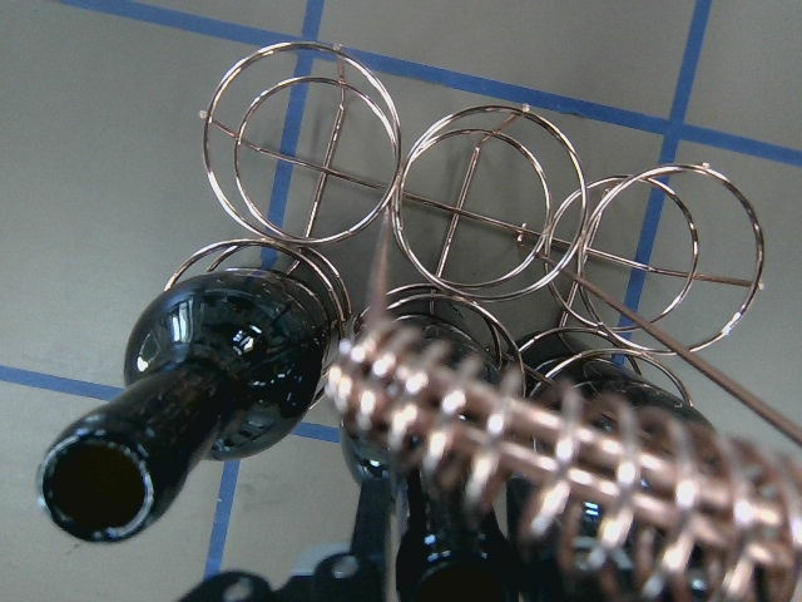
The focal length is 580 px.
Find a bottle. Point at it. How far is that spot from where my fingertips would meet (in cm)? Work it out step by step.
Where the fingertips would meet: pixel (447, 515), depth ≈ 16.0 cm
Bottle: pixel (227, 351), depth ≈ 19.2 cm
Forward = object depth - fingertip depth = 19.2 - 16.0 = 3.2 cm
Right of the fingertips ≈ -7.1 cm
Down from the fingertips ≈ -4.2 cm
Straight-line distance = √(forward² + right² + down²) = √(3.2² + (-7.1)² + (-4.2)²) = 8.8 cm
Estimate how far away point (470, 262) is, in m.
0.374
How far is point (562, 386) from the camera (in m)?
0.281
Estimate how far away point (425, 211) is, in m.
0.369
